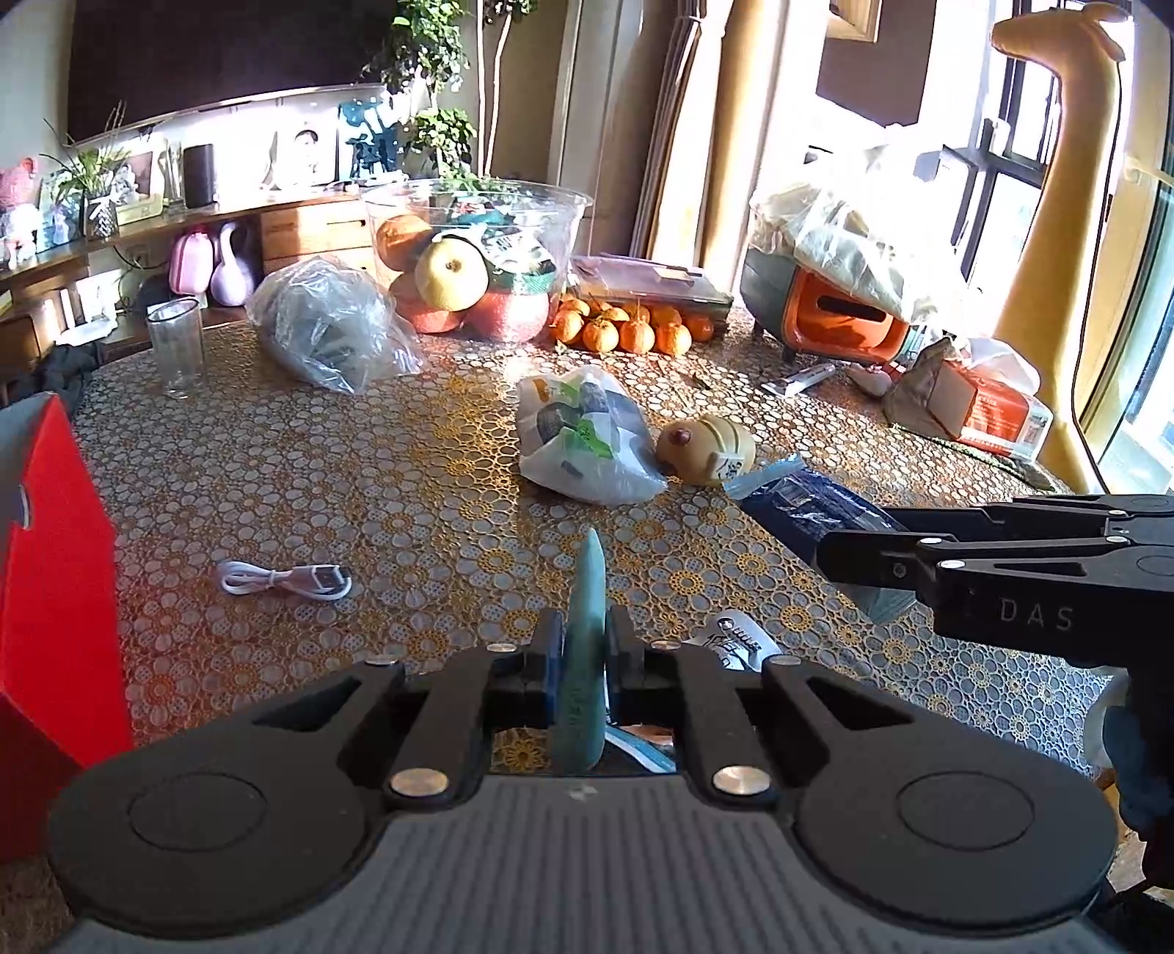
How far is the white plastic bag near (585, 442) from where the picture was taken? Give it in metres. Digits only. 0.329
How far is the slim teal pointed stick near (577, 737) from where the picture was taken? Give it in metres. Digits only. 0.108
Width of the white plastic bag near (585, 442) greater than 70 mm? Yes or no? Yes.
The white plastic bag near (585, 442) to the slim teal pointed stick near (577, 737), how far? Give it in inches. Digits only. 9.3
